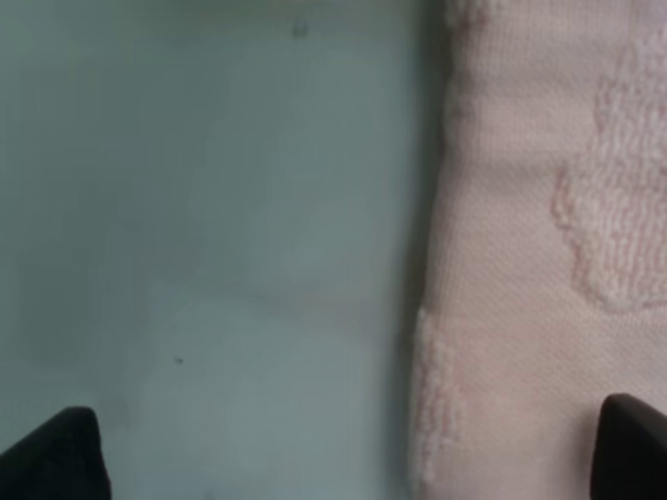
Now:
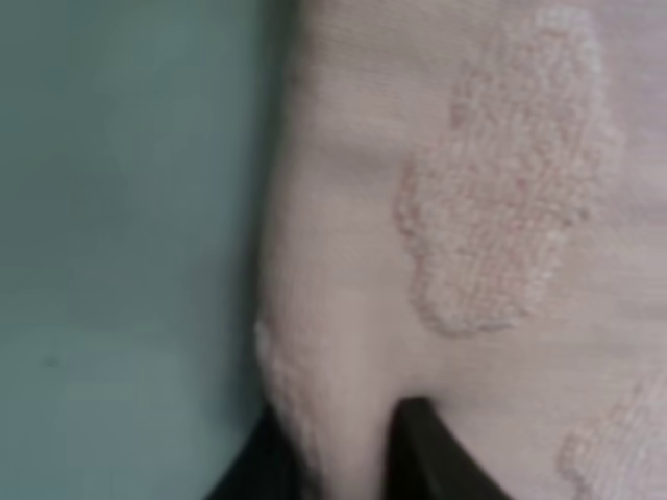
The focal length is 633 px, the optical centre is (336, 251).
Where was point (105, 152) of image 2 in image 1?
[298, 161]
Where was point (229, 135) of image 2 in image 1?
[404, 141]
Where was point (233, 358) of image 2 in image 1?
[399, 339]
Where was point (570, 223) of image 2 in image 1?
out of view
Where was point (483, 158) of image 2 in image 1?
[628, 149]
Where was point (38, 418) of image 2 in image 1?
[226, 398]
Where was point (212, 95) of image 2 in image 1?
[390, 107]
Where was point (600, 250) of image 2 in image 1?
out of view
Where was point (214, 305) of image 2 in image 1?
[383, 291]
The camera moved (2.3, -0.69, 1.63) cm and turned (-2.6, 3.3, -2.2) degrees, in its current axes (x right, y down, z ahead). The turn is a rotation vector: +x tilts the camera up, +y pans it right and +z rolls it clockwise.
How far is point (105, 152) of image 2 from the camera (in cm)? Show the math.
Same point in image 1: (298, 161)
Lens distortion: small
Corrected for the turn = (298, 161) rotated by (2.6, -3.3, 2.2) degrees = (265, 129)
Shift in x = 265 - 105 = 160 px
Pixels from centre = 265 - 336 = -71 px
Depth = (focal length × move right - pixels from centre × move ahead) / shift = (633 × 2.3 - (-71) × 1.63) / 160 = (1455.9 - (-115.73)) / 160 = 1571.63 / 160 = 9.8 cm
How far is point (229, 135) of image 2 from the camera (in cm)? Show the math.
Same point in image 1: (404, 141)
Lens distortion: small
Corrected for the turn = (404, 141) rotated by (2.6, -3.3, 2.2) degrees = (372, 114)
Shift in x = 372 - 229 = 143 px
Pixels from centre = 372 - 336 = 36 px
Depth = (focal length × move right - pixels from centre × move ahead) / shift = (633 × 2.3 - 36 × 1.63) / 143 = (1455.9 - 58.68) / 143 = 1397.22 / 143 = 9.8 cm
